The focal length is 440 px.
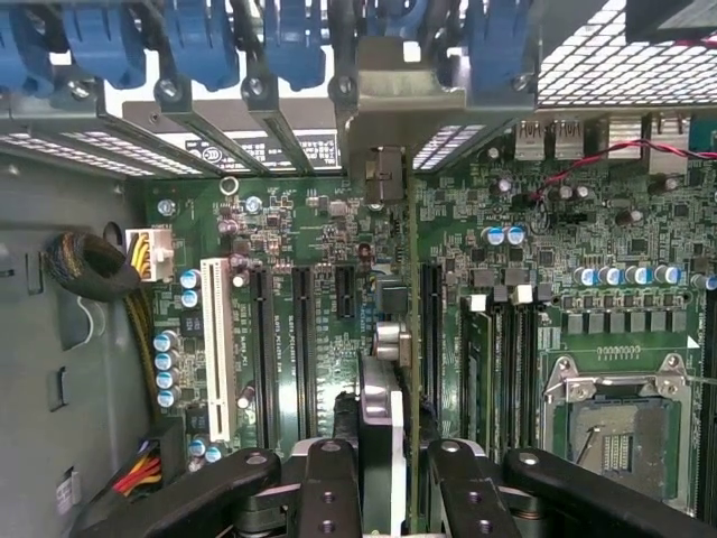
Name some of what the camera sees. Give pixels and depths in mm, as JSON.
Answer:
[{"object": "motherboard", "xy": [292, 224], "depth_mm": 212}, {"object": "gpu", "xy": [381, 426], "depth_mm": 113}]

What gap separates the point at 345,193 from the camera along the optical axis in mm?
211

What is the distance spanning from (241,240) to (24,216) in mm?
87

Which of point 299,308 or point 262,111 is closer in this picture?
point 262,111

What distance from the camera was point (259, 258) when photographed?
0.213m

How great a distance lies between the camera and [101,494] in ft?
0.555

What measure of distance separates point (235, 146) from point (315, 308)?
3.64 inches

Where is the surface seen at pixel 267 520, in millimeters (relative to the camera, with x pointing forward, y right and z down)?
(92, -19, 52)

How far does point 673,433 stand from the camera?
0.222m

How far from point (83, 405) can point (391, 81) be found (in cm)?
16.5

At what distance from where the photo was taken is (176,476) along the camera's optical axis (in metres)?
0.207

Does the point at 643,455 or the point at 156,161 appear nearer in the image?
the point at 156,161

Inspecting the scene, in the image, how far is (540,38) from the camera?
0.103 meters

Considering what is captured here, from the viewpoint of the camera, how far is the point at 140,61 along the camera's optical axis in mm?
95

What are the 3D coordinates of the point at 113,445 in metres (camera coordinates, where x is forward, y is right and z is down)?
(0.190, -0.106, 0.075)

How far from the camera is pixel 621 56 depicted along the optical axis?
4.87 inches

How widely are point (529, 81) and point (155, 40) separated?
0.278ft

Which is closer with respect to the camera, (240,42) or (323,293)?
(240,42)
